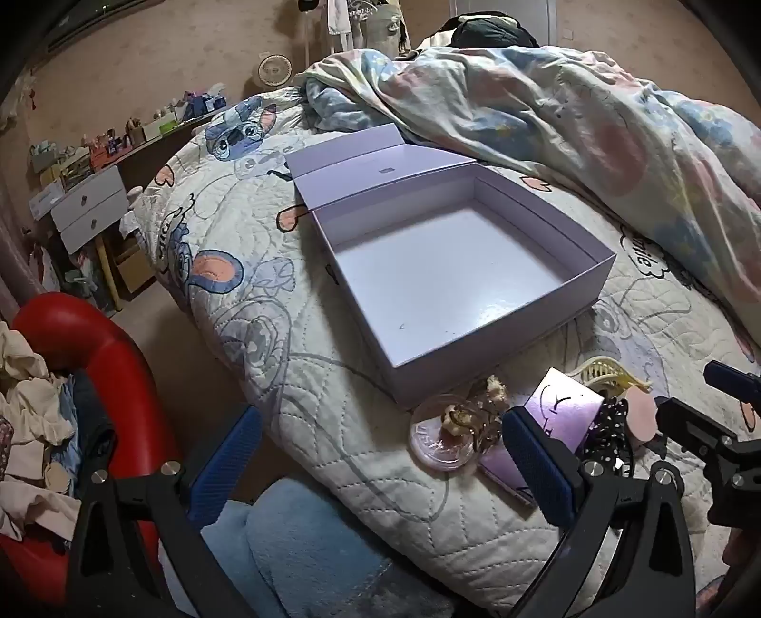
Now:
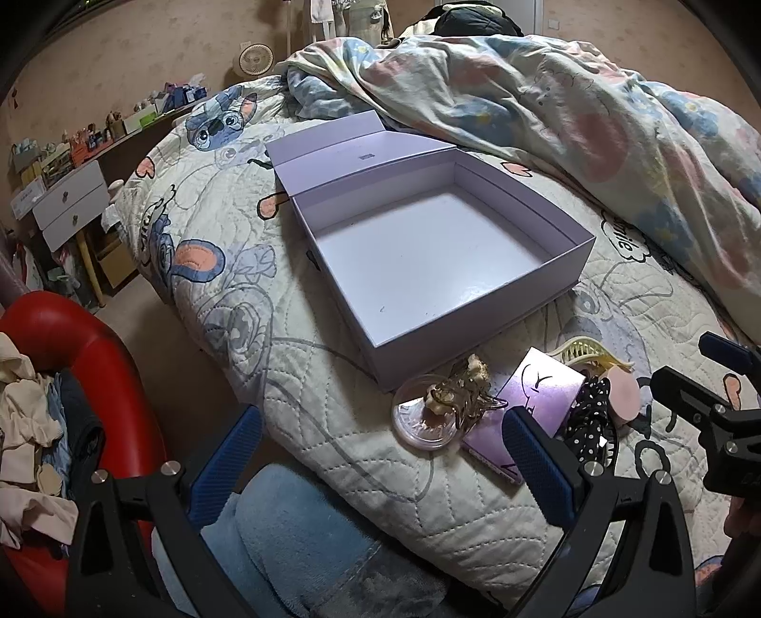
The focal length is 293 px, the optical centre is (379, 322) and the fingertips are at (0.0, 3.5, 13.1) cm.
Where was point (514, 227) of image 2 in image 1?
[535, 244]
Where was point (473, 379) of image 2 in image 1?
[491, 400]
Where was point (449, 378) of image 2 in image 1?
[468, 399]
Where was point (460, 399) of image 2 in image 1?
[478, 420]
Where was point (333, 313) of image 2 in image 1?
[352, 330]
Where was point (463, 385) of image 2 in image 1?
[481, 407]
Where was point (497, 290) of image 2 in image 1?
[519, 310]
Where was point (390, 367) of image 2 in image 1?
[408, 386]
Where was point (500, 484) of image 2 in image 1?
[515, 506]
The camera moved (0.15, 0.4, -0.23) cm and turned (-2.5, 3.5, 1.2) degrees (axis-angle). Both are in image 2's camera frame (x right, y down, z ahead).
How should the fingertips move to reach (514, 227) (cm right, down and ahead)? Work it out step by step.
In image 1: (535, 244)
Lens distortion: too large to triangulate
Depth ≈ 29.7 cm
Right of the camera ≈ 15.5 cm
Down from the camera ≈ -10.8 cm
Offset = (right, down, depth) − fingertips = (15.5, -10.8, 29.7) − (0.0, 3.5, 13.1) = (15.5, -14.3, 16.6) cm
Would closing now pinch that exact spot? no
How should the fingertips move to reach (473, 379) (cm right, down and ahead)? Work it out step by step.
In image 1: (491, 400)
Lens distortion: small
With the camera's turn undone = (491, 400) rotated by (2.5, -3.5, -1.2) degrees = (471, 383)
Parallax in y = 383 − 379 = 4 px, too small to triangulate
Depth ≈ 17.9 cm
Right of the camera ≈ 6.0 cm
Down from the camera ≈ 3.7 cm
Offset = (right, down, depth) − fingertips = (6.0, 3.7, 17.9) − (0.0, 3.5, 13.1) = (6.0, 0.2, 4.8) cm
Would closing now pinch that exact spot? no
